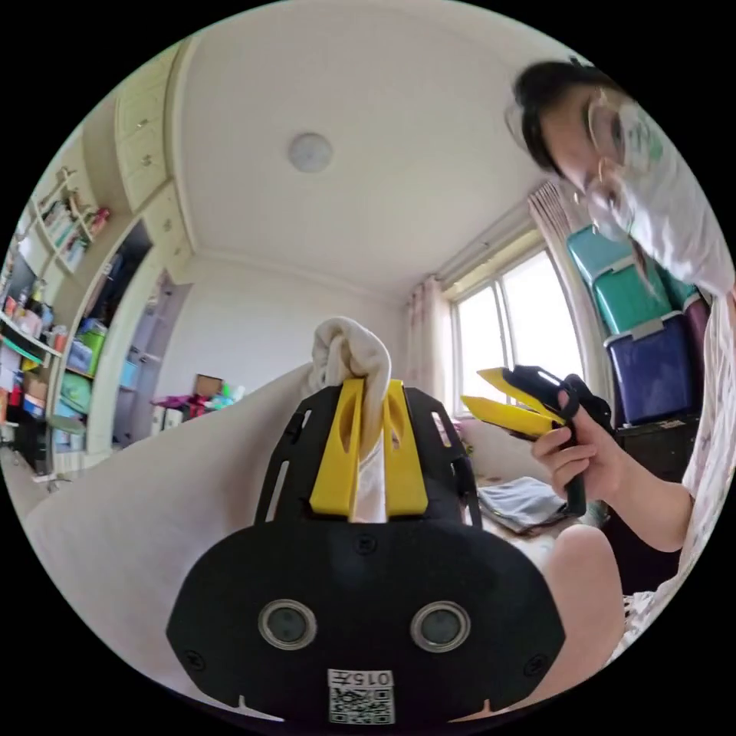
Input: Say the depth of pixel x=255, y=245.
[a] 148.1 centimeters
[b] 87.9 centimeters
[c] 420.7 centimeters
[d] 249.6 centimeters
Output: [d] 249.6 centimeters
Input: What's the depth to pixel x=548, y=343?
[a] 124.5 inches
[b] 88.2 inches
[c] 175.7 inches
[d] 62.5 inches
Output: [d] 62.5 inches
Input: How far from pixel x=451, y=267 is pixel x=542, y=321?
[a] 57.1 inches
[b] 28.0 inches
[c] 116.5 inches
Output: [a] 57.1 inches
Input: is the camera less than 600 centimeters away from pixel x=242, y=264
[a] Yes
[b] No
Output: [a] Yes
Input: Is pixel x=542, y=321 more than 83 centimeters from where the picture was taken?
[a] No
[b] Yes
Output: [b] Yes
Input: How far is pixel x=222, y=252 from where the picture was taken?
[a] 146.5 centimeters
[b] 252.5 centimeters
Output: [b] 252.5 centimeters
